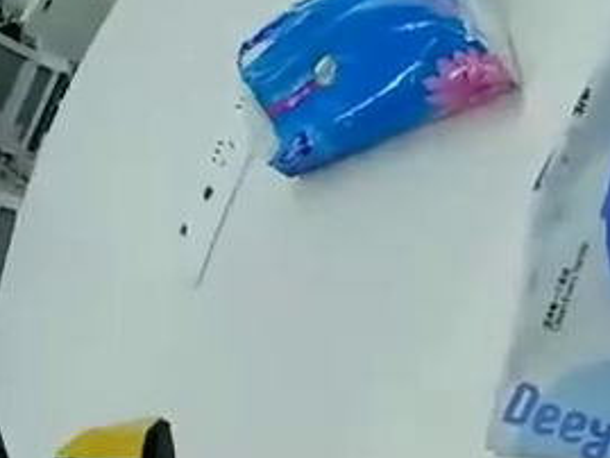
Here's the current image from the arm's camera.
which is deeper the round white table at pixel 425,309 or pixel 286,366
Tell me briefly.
Pixel 286,366.
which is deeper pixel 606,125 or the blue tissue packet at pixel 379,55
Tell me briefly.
The blue tissue packet at pixel 379,55.
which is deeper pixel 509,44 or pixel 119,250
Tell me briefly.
Pixel 119,250.
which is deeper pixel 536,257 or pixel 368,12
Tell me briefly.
Pixel 368,12.
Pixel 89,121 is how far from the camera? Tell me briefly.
About 59.4 centimetres.
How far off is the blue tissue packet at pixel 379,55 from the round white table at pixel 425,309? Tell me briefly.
It comes to 11.7 centimetres.
